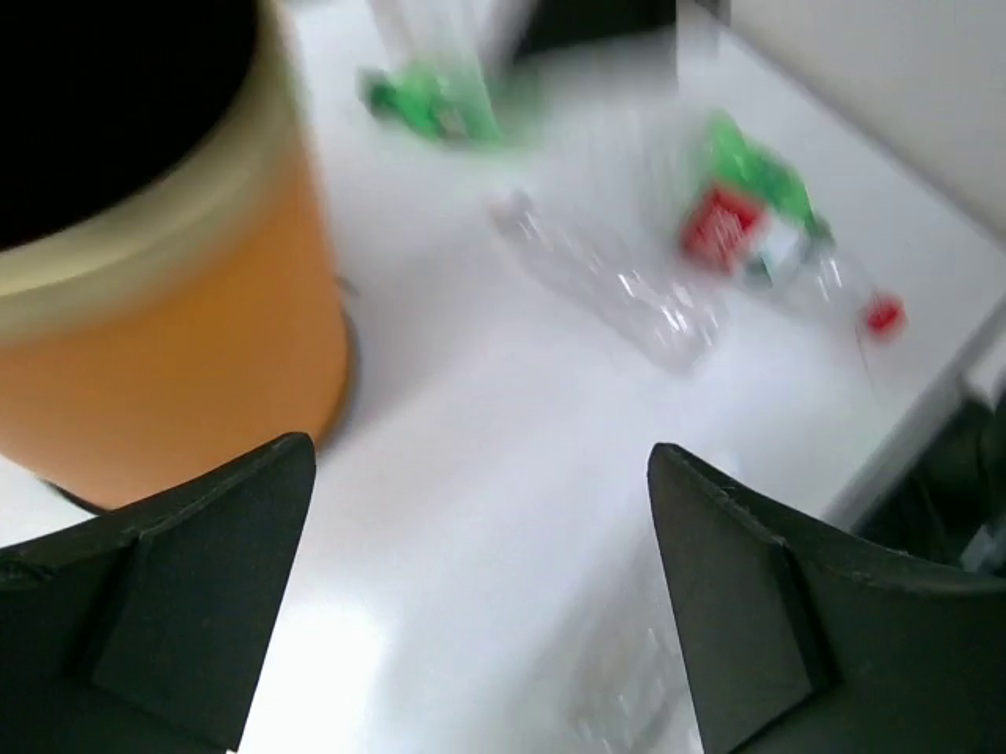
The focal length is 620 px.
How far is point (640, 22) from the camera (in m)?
0.255
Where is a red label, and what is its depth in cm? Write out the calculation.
Location: (717, 228)
Edges: (703, 263), (737, 194)
Size in the image = √((737 - 703)² + (263 - 194)²) = 77 px
True size ≈ 6.3 cm
Distance from the camera = focal length · true size / size in the image = 620 · 6.3 / 77 = 50.7 cm
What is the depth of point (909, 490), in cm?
45.6
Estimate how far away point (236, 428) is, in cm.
33.6
